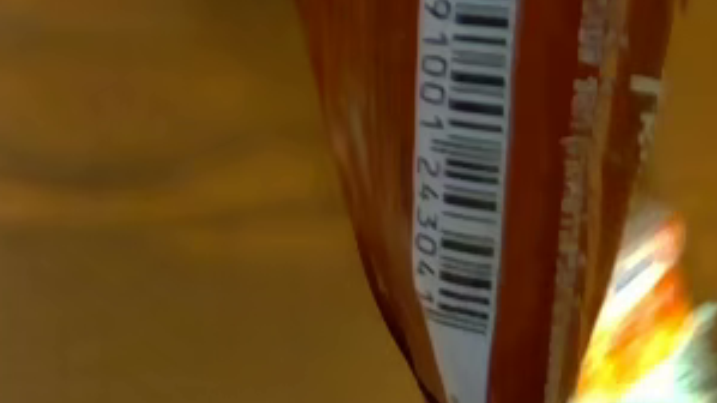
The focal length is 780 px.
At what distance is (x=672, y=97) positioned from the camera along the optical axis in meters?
0.33

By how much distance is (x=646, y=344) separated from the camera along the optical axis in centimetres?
32.8

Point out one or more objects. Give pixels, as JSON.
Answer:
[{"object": "orange packet", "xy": [586, 104]}]

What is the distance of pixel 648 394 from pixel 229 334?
0.659 ft

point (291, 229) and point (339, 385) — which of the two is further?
point (339, 385)

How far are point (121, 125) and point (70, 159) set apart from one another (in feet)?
0.05

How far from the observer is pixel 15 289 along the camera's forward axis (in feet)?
0.72

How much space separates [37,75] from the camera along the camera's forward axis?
8.12 inches

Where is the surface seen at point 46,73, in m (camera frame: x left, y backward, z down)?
(0.075, -0.207, -0.031)

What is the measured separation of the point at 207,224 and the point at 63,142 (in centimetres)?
4.5

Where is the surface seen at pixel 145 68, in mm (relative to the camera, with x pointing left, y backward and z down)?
(55, -218, -35)

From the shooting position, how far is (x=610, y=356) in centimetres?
32.6

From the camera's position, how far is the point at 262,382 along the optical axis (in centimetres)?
26.6

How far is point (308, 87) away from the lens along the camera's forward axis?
24.3 cm

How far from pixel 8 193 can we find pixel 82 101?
29 millimetres

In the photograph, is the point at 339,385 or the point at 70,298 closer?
the point at 70,298

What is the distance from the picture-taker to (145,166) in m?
0.23
